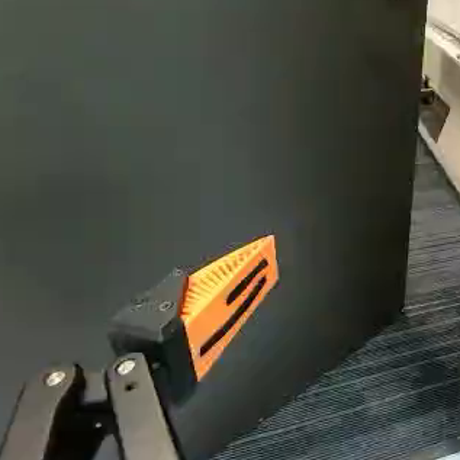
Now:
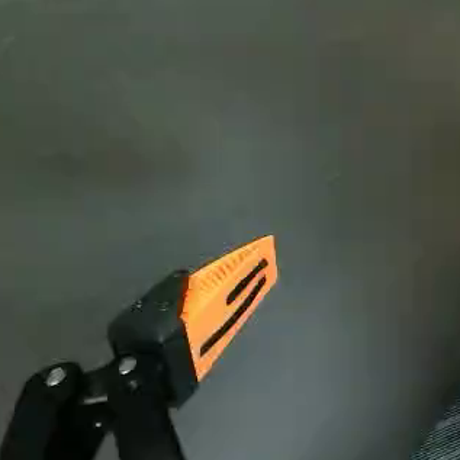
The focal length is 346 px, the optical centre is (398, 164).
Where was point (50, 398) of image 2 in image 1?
on the gripper
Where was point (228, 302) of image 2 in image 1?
on the gripper
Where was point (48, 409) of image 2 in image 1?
on the gripper
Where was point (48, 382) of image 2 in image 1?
on the gripper
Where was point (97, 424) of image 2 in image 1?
on the gripper
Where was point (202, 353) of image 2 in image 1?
on the gripper
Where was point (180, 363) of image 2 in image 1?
on the gripper
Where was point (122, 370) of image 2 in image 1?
on the gripper
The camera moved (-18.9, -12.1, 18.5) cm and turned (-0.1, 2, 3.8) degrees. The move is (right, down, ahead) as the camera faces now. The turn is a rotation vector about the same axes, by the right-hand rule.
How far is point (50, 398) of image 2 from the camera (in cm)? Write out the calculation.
Match in image 1: it moves with the camera, so can't triangulate
Depth ≈ 9.3 cm
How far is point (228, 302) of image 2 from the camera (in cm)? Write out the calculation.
Match in image 1: it moves with the camera, so can't triangulate
Depth ≈ 14.4 cm
